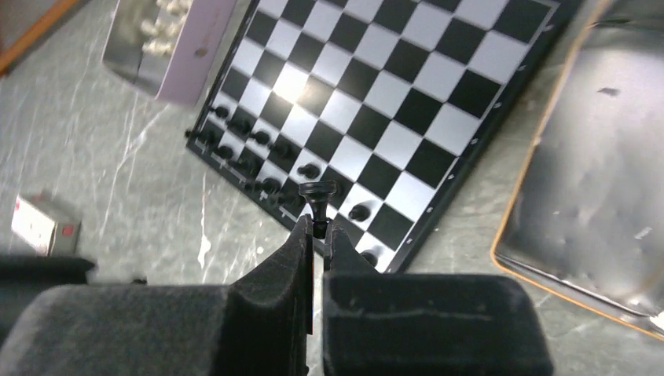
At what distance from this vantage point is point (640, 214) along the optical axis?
0.232m

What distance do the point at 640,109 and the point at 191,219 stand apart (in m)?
0.438

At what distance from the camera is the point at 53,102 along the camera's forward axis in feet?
1.782

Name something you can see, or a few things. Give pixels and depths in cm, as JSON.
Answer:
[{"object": "board", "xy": [409, 74], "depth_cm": 28.7}]

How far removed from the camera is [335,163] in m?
0.316

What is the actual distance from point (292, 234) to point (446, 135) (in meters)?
0.192

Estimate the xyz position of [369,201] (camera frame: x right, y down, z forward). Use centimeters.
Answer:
(3.3, 1.2, 30.2)

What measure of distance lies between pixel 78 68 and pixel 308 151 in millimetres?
430

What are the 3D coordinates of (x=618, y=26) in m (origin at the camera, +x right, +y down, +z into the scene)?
(0.206, -0.117, 0.238)

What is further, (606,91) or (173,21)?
(173,21)

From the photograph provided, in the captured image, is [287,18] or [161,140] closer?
[287,18]

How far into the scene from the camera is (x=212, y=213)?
1.319ft

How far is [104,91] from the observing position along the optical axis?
0.488 meters

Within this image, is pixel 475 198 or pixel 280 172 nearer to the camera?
pixel 475 198

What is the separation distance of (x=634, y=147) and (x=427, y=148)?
142 mm

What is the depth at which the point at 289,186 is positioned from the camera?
13.24 inches

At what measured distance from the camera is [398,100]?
0.954 ft

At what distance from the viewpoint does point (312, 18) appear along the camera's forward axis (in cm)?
32.6
